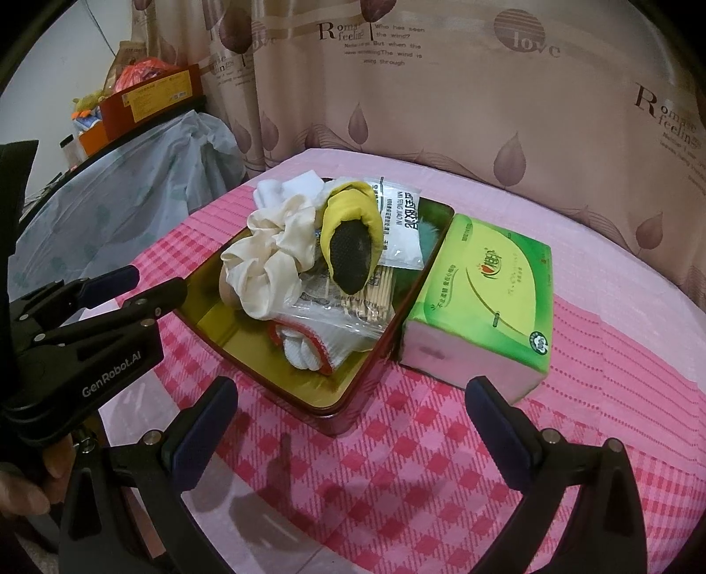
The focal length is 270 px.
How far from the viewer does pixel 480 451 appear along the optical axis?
0.150 metres

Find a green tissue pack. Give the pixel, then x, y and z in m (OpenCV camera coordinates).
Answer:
(486, 300), at (0.082, 0.001, 0.154)

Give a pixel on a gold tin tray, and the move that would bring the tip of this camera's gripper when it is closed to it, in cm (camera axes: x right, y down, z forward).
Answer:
[353, 398], offset (-0.1, 1.6, 1.0)

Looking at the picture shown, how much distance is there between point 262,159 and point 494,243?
577 millimetres

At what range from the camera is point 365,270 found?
7.20 inches

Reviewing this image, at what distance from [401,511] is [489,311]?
136 millimetres

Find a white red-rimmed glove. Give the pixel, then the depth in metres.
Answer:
(305, 349), 0.181 metres

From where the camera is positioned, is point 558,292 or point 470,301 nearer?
point 470,301

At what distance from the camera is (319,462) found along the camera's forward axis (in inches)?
6.04

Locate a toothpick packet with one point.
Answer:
(371, 300)

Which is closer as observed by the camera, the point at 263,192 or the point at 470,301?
the point at 470,301

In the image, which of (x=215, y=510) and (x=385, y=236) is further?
(x=385, y=236)

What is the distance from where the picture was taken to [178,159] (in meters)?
0.601

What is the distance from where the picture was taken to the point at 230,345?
217mm

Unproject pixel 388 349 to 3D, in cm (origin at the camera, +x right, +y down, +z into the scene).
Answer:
(2.2, 3.2, 17.0)

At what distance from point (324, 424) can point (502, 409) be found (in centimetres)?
10.0

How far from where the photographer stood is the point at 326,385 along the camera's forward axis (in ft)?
0.624

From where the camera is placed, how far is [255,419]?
0.569 ft

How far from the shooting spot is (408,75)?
0.323 meters

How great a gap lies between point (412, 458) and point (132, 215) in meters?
0.861

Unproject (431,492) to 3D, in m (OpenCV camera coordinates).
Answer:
(0.050, 0.123, 0.136)

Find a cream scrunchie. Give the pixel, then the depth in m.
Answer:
[265, 270], 0.172 m
